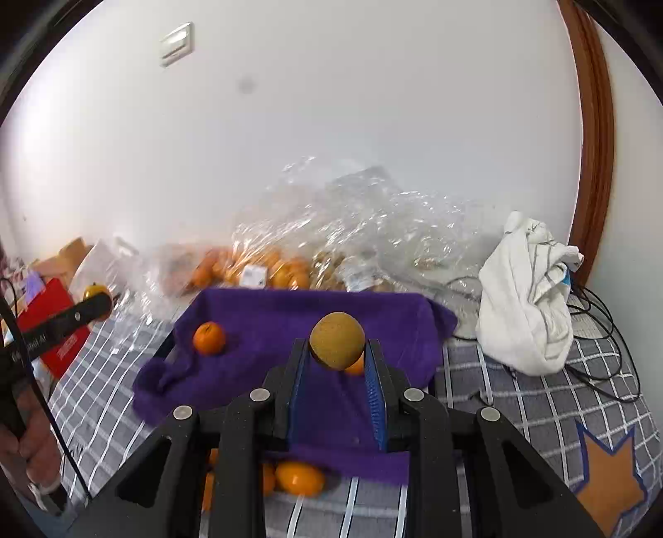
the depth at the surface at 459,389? That's 229 mm.
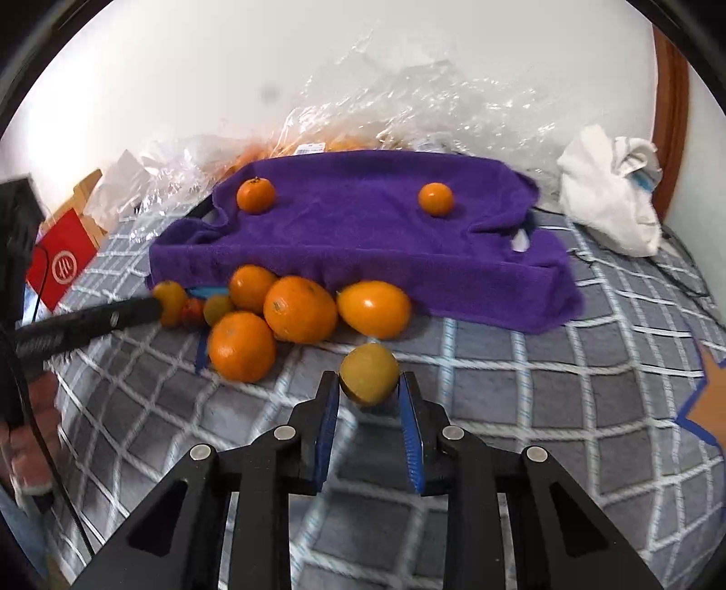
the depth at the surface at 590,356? That's 131 mm.
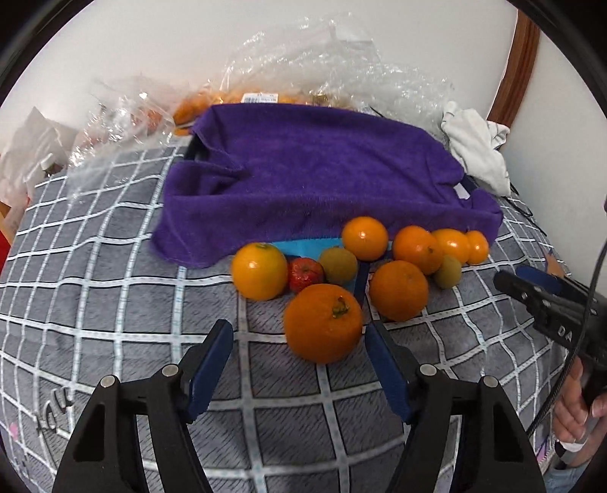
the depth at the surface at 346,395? That's 112 mm.
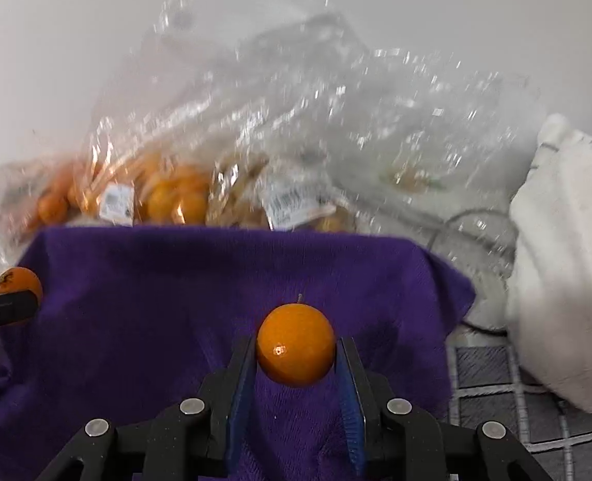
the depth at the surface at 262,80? That's 271 mm.
